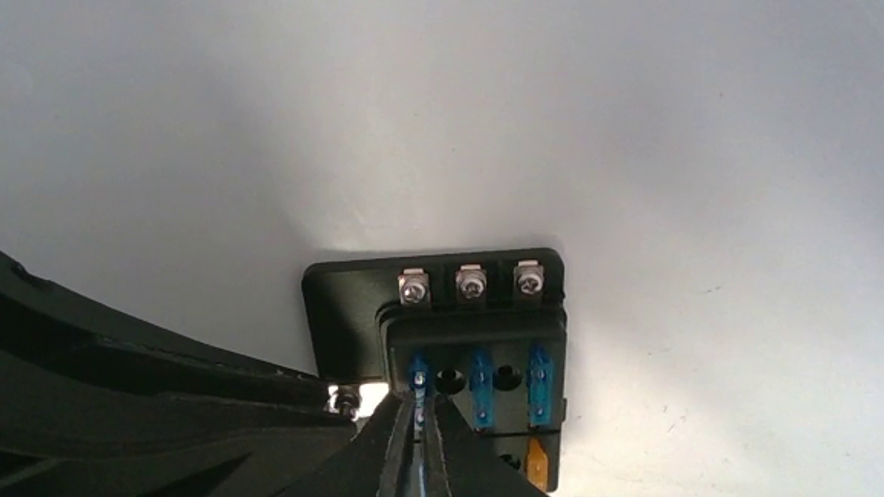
[request] In the direction the gripper is pointing, how far off is the blue fuse at (540, 363)? A rough figure will do. Don't use digits.
[reply] eight millimetres
[request] In which lateral direction, left or right, does the blue fuse at (540, 363) sit relative to the gripper?
[reply] right
